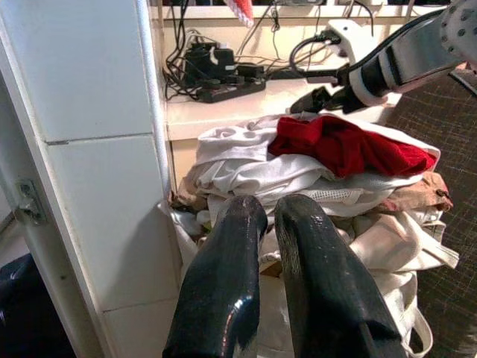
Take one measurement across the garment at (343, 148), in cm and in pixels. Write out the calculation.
Actual size ≈ 17.6 cm
Edges: (277, 126), (418, 173)
Size in the image = √((418 − 277)² + (173 − 126)²) = 149 px
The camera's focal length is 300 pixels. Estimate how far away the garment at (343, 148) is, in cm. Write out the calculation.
Depth = focal length × actual size ÷ size in the image = 300 × 17.6 ÷ 149 = 35.4 cm
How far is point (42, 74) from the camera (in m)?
0.302
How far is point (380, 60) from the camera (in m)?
0.343
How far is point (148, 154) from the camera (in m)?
0.378
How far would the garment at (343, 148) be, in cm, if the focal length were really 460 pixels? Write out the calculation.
Depth = focal length × actual size ÷ size in the image = 460 × 17.6 ÷ 149 = 54.3 cm
